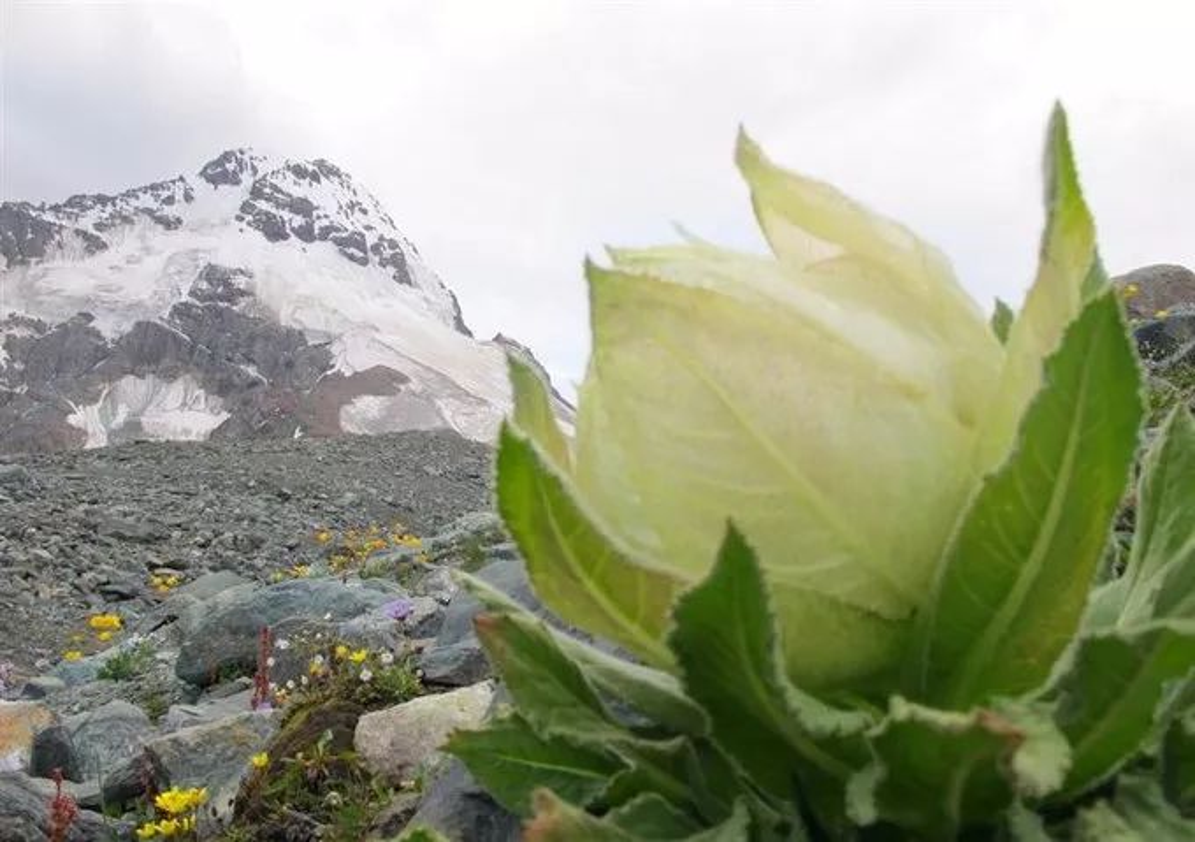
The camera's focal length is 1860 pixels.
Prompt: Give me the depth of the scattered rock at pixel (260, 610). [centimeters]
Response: I'd say 372 cm.

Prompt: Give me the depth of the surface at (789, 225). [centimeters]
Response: I'd say 159 cm.

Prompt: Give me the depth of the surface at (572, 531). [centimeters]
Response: I'd say 155 cm.

